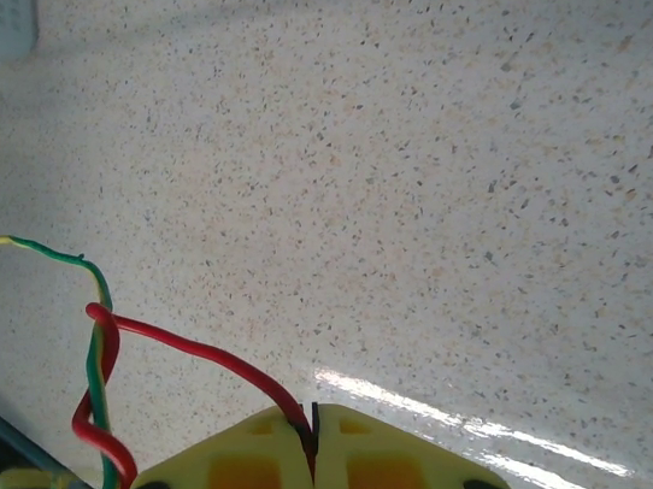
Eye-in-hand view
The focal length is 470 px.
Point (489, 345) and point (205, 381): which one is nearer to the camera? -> Point (489, 345), I think.
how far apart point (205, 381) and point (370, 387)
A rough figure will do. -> Just about 5 inches.
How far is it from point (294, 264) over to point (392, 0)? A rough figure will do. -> 6 inches
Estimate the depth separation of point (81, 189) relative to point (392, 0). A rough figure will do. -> Around 7 inches deeper.
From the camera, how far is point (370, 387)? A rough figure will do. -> It's roughly 10 inches from the lens.
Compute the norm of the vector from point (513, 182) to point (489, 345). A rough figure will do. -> 3 inches
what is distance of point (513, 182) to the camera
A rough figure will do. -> Around 8 inches.
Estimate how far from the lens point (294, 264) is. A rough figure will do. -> I'd say 11 inches.
